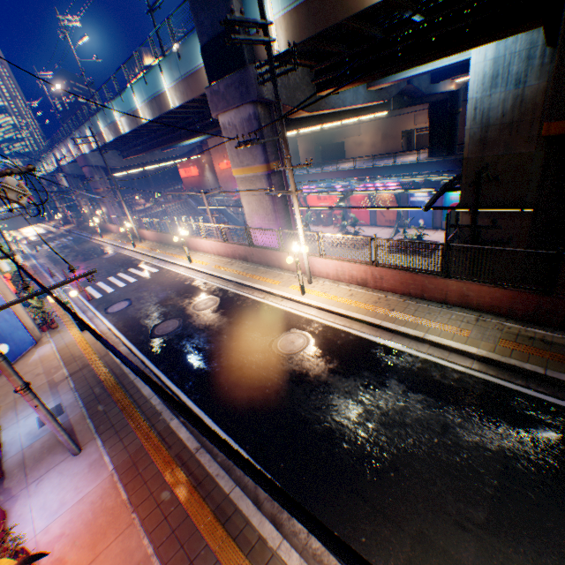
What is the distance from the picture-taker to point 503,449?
5.64m

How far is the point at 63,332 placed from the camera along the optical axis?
1367 centimetres

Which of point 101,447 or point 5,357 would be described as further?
point 101,447

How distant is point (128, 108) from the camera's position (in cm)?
2314

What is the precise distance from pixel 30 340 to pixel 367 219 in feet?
111

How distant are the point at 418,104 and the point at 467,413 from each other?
30.4m

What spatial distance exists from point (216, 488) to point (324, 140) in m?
63.3

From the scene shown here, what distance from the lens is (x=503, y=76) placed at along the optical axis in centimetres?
1407

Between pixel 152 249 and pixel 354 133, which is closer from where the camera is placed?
pixel 152 249

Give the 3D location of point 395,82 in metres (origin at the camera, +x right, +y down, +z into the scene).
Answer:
(7.25, -12.78, 18.06)

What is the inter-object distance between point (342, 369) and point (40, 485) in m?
8.04

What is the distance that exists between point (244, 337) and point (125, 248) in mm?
21833

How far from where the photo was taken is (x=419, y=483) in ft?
17.8

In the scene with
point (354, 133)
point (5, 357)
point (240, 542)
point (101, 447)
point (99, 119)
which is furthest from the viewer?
point (354, 133)

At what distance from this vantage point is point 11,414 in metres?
9.18

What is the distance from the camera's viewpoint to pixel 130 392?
29.5ft

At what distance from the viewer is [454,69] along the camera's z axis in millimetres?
23609

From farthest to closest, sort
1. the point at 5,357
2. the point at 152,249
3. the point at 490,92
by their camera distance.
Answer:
the point at 152,249, the point at 490,92, the point at 5,357

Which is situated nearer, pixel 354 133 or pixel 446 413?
pixel 446 413

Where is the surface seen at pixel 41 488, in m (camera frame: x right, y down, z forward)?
(-5.69, 4.86, 6.66)

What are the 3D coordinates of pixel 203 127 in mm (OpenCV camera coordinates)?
(-6490, -12725, 23203)

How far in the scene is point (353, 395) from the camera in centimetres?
745

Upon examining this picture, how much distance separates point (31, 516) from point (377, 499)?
734cm
